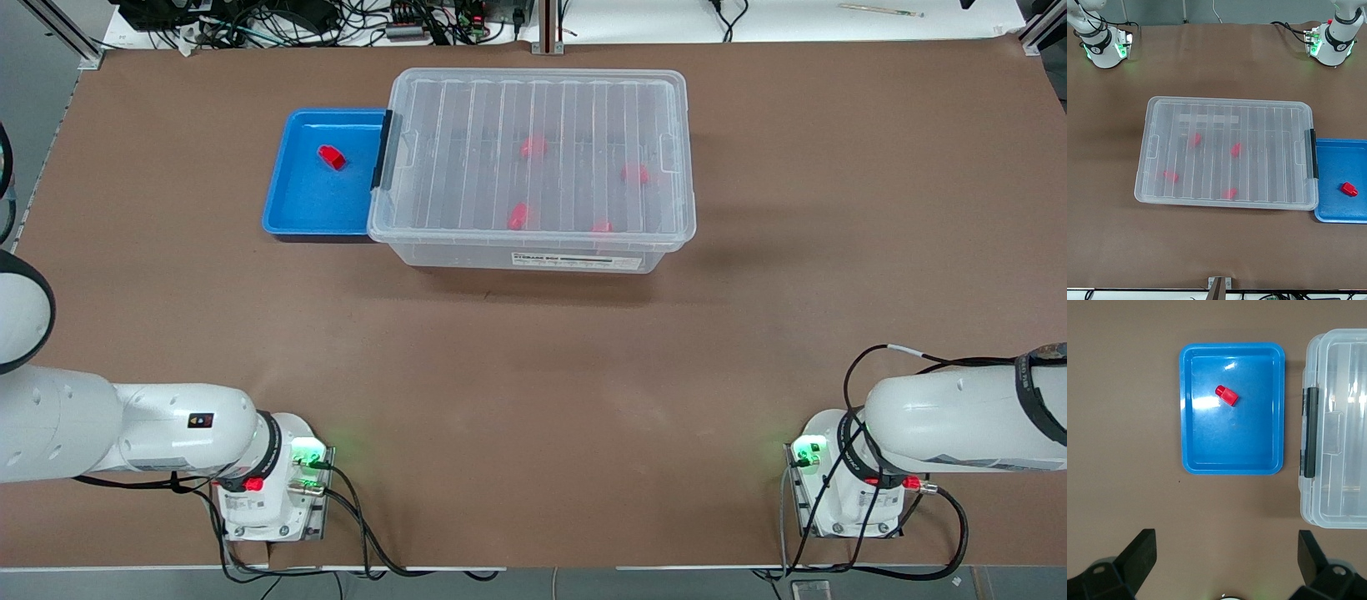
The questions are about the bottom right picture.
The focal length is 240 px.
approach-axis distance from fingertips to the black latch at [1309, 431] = 0.322 m
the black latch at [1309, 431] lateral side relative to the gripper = Right
